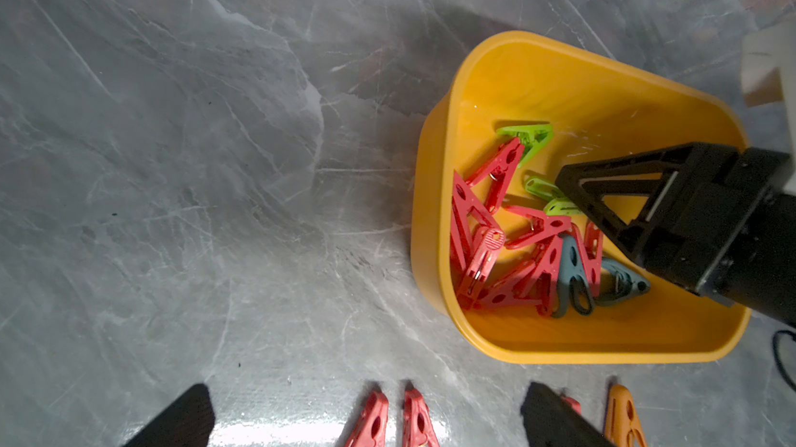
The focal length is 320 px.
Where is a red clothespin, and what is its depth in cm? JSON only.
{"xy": [419, 435], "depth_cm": 20.2}
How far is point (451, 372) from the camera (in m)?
0.223
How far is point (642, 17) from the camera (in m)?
0.301
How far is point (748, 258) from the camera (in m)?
0.138
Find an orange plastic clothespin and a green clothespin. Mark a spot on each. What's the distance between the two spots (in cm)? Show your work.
Orange plastic clothespin: at (624, 433), depth ≈ 25.1 cm
Green clothespin: at (560, 207), depth ≈ 24.3 cm
Offset across the image ≈ 17.4 cm
Depth offset = 25.1 − 24.3 = 0.8 cm
Straight-line distance = √(offset across the image² + depth offset²) = √(17.4² + 0.8²) = 17.4 cm
